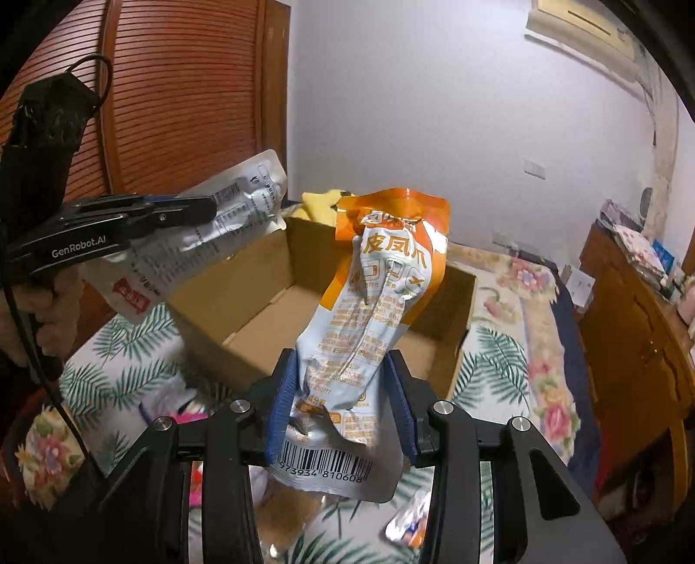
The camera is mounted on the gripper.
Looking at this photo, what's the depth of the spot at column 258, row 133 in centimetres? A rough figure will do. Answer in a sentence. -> Seen from the camera, the spot at column 258, row 133 lies at a depth of 103 cm.
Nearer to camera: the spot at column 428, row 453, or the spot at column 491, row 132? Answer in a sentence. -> Looking at the spot at column 428, row 453 and the spot at column 491, row 132, the camera sits closer to the spot at column 428, row 453.
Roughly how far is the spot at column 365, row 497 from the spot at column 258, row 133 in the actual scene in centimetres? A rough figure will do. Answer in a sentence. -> The distance of the spot at column 365, row 497 from the spot at column 258, row 133 is about 129 cm.
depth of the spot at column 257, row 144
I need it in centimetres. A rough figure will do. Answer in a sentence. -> From where the picture was taken, the spot at column 257, row 144 is about 105 cm away.
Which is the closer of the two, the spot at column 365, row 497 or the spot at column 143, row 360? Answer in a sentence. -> Comparing how far the spot at column 365, row 497 and the spot at column 143, row 360 are from the camera, the nearer is the spot at column 365, row 497.
